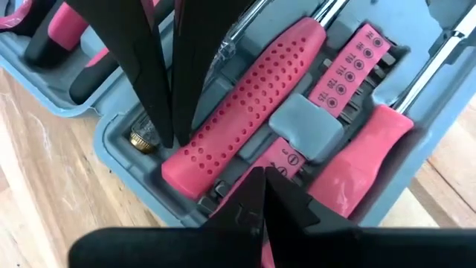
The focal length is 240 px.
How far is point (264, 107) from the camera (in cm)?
10.8
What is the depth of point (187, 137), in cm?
10.3
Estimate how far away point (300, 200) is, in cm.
7.2
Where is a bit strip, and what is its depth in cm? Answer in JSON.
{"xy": [296, 155], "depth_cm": 10.5}
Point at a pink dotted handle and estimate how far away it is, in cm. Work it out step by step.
Pixel: (245, 104)
Edges: (175, 188), (320, 27)
Apparent size = sqrt((320 - 175)**2 + (188 - 27)**2) = 217 px
Physical size ~ 9.9 cm
Depth = focal length * physical size / apparent size = 240 * 9.9 / 217 = 10.9 cm
